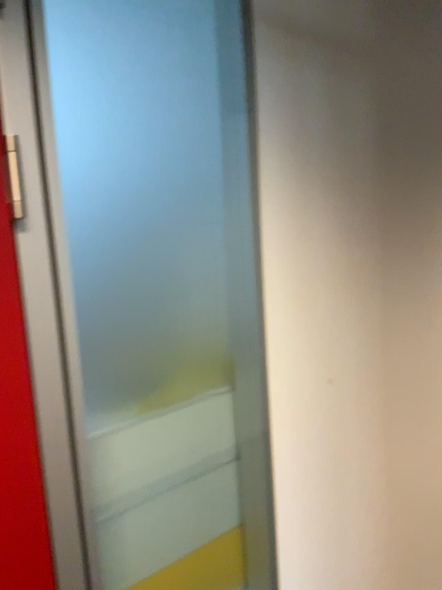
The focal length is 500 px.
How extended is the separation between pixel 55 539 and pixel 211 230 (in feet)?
2.19

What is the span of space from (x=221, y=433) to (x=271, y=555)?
0.32 meters

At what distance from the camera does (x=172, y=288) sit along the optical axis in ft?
3.51

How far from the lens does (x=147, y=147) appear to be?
1.02 meters

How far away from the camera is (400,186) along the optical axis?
1504 mm

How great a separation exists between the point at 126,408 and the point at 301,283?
0.49 m

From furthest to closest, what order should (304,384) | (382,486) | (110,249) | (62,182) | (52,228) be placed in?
(382,486) > (304,384) > (110,249) > (62,182) > (52,228)

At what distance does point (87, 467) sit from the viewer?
2.99 ft

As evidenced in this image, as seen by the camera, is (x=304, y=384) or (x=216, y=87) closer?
(x=216, y=87)

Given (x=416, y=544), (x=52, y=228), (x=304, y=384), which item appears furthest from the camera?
(x=416, y=544)

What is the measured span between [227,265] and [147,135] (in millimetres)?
331

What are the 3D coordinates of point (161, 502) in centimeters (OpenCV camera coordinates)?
(-13, 46, 108)

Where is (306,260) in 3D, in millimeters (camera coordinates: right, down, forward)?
(206, -67, 1184)

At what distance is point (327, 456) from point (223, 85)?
3.12ft

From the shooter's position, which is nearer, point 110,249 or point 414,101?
point 110,249

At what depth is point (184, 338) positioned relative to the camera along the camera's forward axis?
1.10 meters

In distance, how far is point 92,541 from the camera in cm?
92

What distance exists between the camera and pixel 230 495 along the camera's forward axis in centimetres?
123

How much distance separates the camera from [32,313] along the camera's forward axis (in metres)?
0.78

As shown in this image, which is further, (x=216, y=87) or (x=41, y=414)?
(x=216, y=87)

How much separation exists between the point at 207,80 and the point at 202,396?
0.70 metres

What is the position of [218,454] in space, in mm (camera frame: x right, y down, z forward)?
(-3, 390, 1170)

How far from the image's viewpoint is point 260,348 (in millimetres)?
1158
